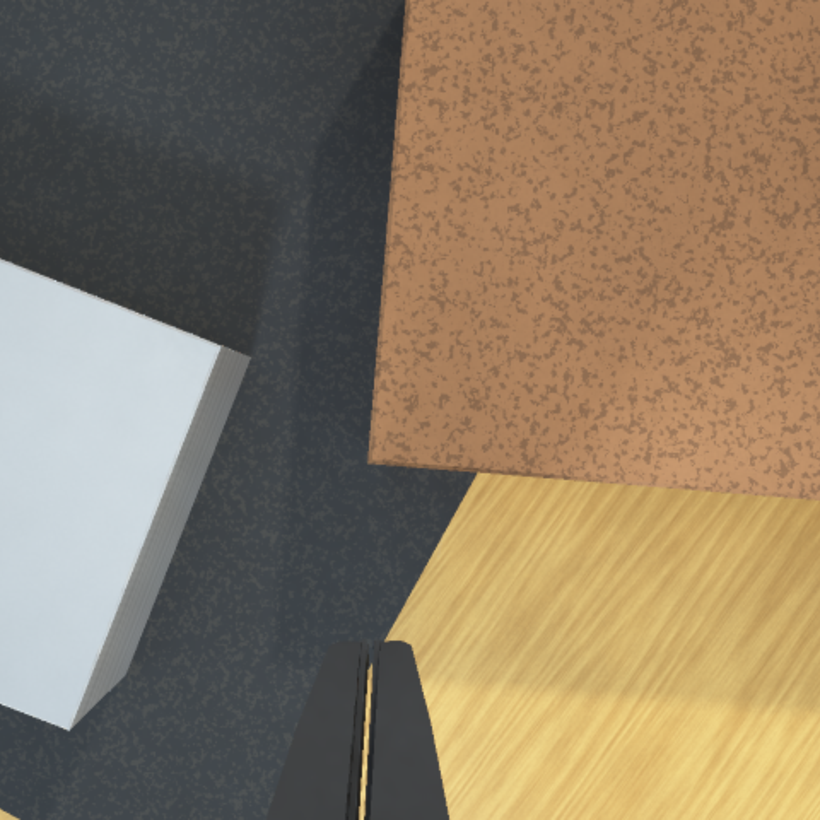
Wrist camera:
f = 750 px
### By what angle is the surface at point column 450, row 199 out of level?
Approximately 0°

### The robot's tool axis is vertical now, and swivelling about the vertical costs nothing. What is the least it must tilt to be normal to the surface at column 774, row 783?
Approximately 0°

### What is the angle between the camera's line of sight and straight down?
Approximately 1°

